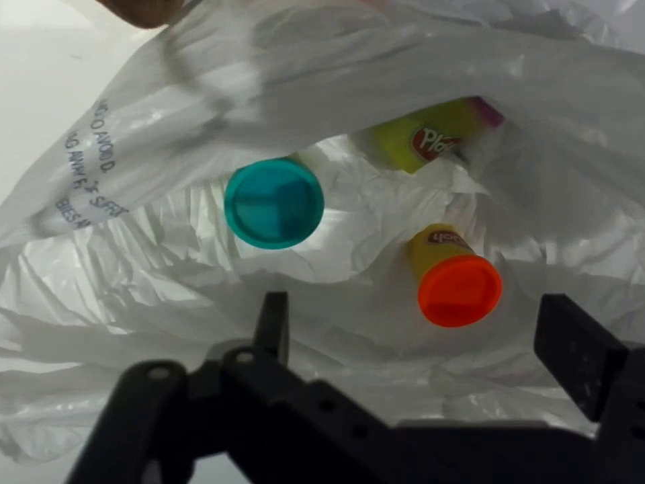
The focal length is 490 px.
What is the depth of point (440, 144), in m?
0.258
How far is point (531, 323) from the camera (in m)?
0.374
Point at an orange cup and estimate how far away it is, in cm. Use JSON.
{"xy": [453, 279], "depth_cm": 29.4}
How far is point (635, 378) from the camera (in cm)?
10.6
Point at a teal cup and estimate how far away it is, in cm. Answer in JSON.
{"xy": [275, 202], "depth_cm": 25.2}
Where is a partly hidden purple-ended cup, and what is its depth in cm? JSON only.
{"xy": [437, 133], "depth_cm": 25.3}
